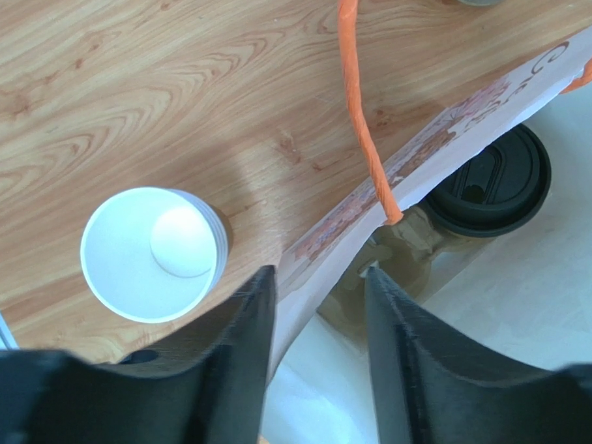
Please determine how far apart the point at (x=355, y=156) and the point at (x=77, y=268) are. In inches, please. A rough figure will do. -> 11 in.
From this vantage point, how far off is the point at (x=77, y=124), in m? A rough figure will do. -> 0.41 m.
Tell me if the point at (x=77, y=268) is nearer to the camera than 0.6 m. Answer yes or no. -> Yes.
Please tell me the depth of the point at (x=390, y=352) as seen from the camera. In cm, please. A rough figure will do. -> 9 cm.
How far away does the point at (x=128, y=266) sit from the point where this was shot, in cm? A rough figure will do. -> 33 cm.
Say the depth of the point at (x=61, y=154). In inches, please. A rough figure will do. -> 16 in.
